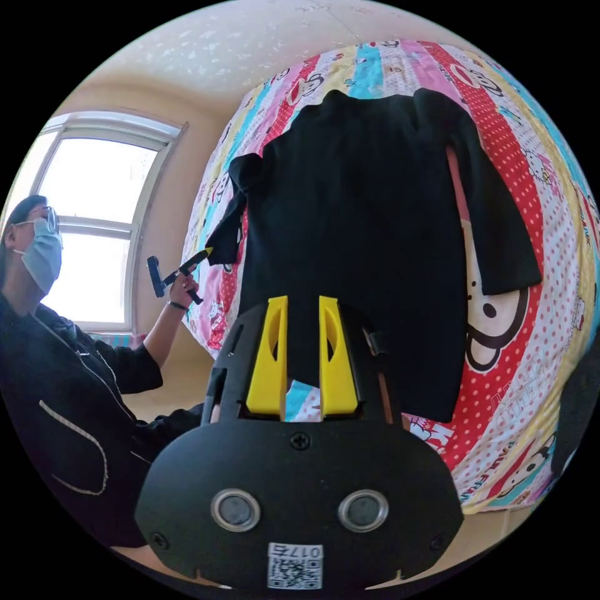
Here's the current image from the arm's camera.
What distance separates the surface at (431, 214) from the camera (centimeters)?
About 18.6 cm
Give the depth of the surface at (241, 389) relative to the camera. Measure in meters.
About 0.064 m
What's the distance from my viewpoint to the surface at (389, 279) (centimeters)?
About 22.7 cm
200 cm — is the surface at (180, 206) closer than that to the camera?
Yes
